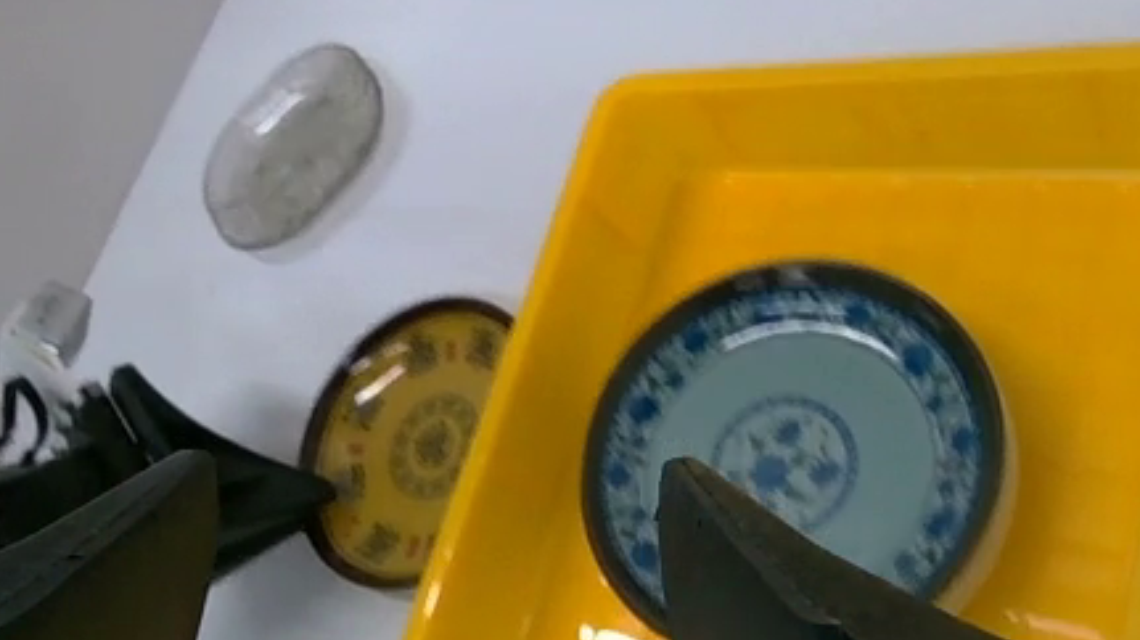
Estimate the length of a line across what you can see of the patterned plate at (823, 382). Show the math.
Physical span ≈ 14.8 cm
Edge pixels: (586, 463), (1001, 414)
Span in the image = sqrt((1001 - 586)^2 + (463 - 414)^2) = 418 px
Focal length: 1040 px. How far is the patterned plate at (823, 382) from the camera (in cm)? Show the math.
Distance = focal length * physical span / span in the image = 1040 * 14.8 / 418 = 36.8 cm
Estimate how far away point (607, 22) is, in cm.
57.4
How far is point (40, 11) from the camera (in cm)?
73.6
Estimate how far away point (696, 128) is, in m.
0.459
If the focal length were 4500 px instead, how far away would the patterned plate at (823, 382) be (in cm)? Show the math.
Distance = focal length * physical span / span in the image = 4500 * 14.8 / 418 = 159.3 cm
